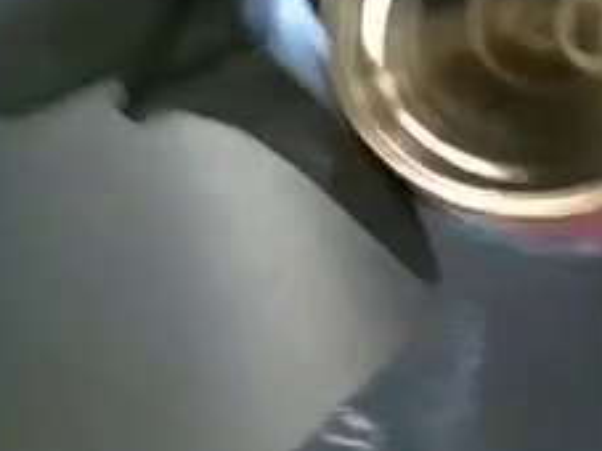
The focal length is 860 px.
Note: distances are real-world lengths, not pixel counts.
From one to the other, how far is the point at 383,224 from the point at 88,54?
0.07 metres

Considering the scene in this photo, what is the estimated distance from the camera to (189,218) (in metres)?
0.41

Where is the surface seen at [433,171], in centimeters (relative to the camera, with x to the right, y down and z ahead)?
(2.6, -1.0, 16.4)

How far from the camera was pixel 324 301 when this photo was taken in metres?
0.38

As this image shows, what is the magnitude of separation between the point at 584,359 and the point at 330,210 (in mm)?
131

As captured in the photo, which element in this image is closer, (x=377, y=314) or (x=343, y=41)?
(x=343, y=41)

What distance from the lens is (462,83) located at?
16.7cm

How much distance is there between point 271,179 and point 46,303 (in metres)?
0.11

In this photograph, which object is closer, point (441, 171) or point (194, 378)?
point (441, 171)

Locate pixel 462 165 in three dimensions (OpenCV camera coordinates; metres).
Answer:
(0.031, -0.011, 0.163)

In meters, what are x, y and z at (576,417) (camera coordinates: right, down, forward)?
(0.107, 0.075, 0.325)

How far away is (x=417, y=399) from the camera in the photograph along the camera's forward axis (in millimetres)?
77

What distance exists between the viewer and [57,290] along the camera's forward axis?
1.341 ft

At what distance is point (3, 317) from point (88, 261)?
0.04 m

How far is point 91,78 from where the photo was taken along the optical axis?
0.488 ft

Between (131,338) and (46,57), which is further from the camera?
(131,338)

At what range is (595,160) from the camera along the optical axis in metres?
0.16

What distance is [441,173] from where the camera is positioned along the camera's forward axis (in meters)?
0.16

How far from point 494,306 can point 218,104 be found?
223 millimetres

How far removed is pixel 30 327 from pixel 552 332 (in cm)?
22.4

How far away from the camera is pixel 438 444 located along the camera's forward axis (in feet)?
0.23
